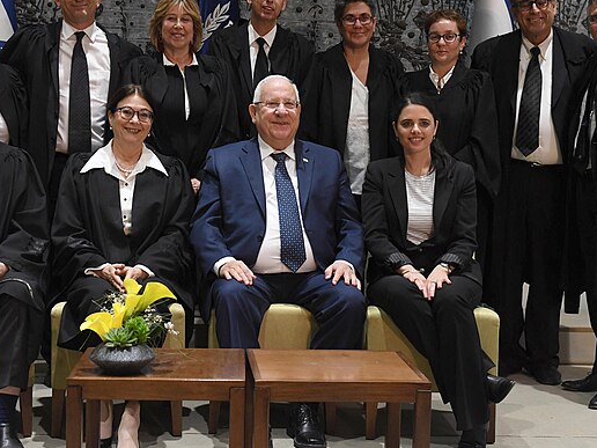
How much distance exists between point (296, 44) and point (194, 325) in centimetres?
145

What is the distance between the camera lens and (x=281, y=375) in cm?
300

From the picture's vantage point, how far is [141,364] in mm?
3007

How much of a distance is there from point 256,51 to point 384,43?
135 cm

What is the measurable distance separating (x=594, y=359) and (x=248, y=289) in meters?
2.37

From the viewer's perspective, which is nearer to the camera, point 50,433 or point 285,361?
point 285,361

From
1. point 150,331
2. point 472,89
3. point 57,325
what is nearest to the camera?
point 150,331

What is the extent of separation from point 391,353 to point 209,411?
3.07ft

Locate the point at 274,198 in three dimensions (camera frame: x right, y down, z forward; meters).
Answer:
(-0.10, -0.11, 4.15)

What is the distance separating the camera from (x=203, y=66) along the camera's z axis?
177 inches

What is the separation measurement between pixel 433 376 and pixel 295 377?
108 centimetres

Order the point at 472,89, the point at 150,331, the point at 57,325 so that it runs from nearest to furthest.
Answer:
the point at 150,331 < the point at 57,325 < the point at 472,89

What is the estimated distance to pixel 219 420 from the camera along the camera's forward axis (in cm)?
414

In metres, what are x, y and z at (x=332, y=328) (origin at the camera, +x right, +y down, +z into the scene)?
(0.13, 0.41, 3.89)

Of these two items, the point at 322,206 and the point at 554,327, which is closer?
the point at 322,206

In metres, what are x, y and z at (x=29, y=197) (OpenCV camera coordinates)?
(-1.11, -0.11, 4.02)

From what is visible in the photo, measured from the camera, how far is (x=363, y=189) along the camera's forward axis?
428 centimetres

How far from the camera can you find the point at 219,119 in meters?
4.50

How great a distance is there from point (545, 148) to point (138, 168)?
6.42ft

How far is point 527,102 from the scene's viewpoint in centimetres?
477

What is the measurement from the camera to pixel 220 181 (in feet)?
13.7

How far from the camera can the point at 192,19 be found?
441cm

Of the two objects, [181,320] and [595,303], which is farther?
[595,303]
